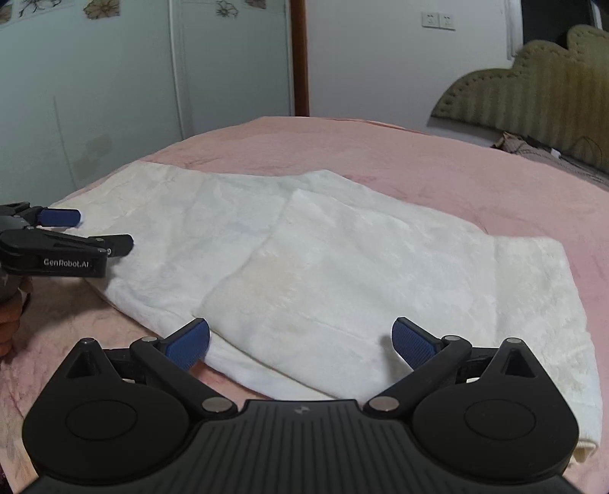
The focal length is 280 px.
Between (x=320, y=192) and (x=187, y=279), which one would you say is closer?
(x=187, y=279)

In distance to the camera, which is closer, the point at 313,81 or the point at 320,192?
the point at 320,192

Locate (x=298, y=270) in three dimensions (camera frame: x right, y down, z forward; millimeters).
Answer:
(-4, 12, 223)

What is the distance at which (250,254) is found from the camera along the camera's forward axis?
0.805 ft

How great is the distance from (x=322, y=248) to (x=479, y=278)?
0.440ft

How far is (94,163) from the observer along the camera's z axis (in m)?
0.67

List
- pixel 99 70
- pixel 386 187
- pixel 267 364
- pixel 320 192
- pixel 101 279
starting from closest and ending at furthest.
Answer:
pixel 267 364
pixel 101 279
pixel 320 192
pixel 386 187
pixel 99 70

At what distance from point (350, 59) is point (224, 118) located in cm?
78.9

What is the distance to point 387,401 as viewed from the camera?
0.06 meters

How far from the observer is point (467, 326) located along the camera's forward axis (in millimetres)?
168

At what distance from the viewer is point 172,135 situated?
2.966 feet

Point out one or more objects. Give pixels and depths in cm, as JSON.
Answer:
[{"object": "pink bedspread", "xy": [438, 171], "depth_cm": 41.6}]

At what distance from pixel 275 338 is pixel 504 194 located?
0.40 metres

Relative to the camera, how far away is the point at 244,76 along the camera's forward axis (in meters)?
1.12

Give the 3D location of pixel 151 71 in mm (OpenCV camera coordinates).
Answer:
(-525, -634, 715)

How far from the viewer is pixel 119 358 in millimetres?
74

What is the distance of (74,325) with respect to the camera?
17.7 cm

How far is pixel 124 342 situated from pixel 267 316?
10.9 cm
